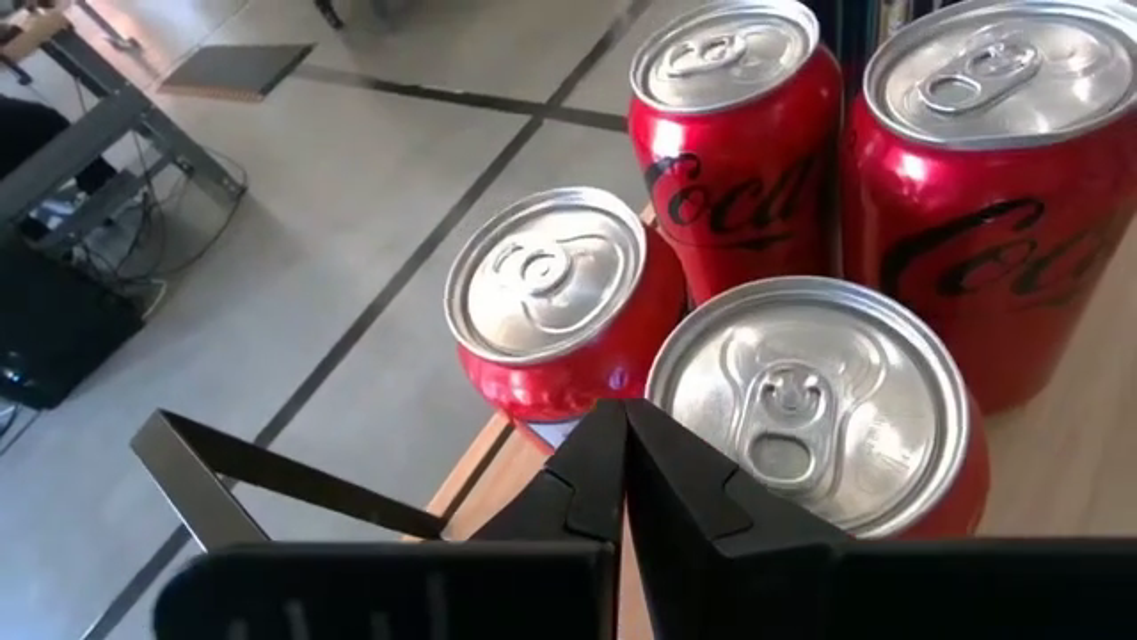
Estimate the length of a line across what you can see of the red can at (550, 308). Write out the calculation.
Physical size: about 5.5 cm
Edges: (457, 341), (677, 264)
Size in pixels = sqrt((677 - 457)^2 + (341 - 264)^2) = 233 px
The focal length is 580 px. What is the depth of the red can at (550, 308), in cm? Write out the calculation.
Distance from the camera = focal length * physical size / size in pixels = 580 * 5.5 / 233 = 13.7 cm
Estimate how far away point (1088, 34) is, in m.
0.118
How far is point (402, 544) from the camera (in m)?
0.036
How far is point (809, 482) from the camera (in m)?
0.091
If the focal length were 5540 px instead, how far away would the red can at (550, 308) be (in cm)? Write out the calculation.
Distance from the camera = focal length * physical size / size in pixels = 5540 * 5.5 / 233 = 130.8 cm
